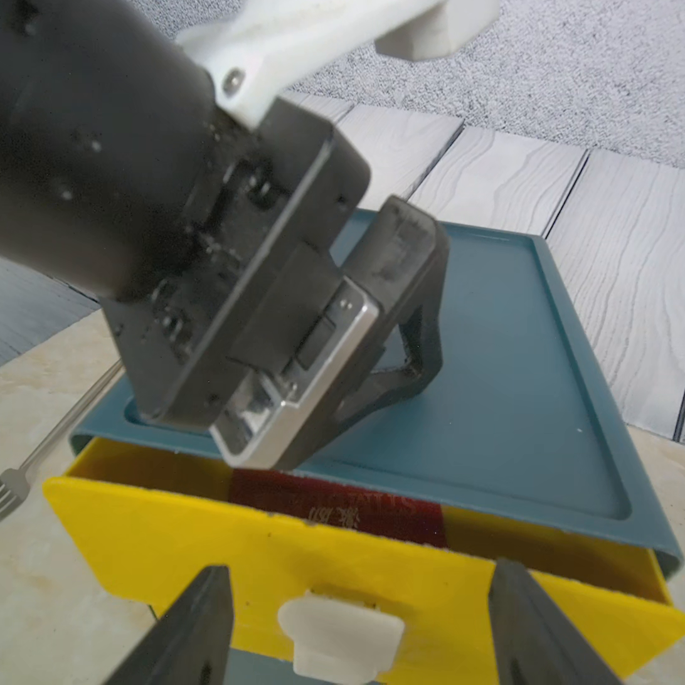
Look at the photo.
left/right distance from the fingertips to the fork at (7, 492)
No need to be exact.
Left: 0.29 meters.
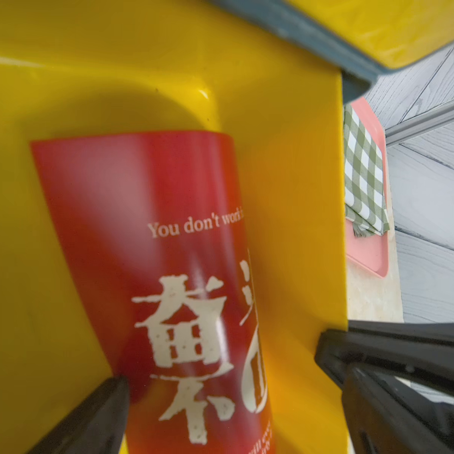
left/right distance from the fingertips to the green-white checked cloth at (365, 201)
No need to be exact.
Right: 0.22 meters.
